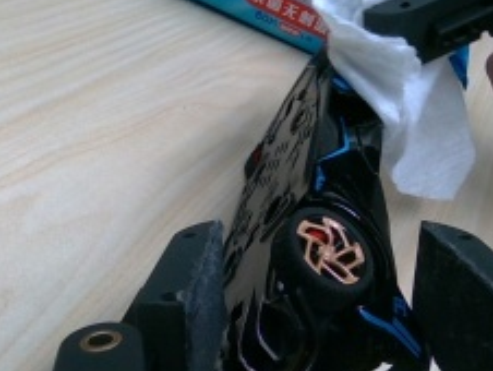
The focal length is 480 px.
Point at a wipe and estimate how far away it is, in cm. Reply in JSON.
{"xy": [413, 90], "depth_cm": 14.3}
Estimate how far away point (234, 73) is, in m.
0.25
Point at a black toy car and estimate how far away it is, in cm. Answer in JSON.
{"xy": [321, 326], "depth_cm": 8.3}
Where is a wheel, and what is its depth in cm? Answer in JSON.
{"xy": [321, 254], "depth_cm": 8.5}
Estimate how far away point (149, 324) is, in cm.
7.0
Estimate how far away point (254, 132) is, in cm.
22.5
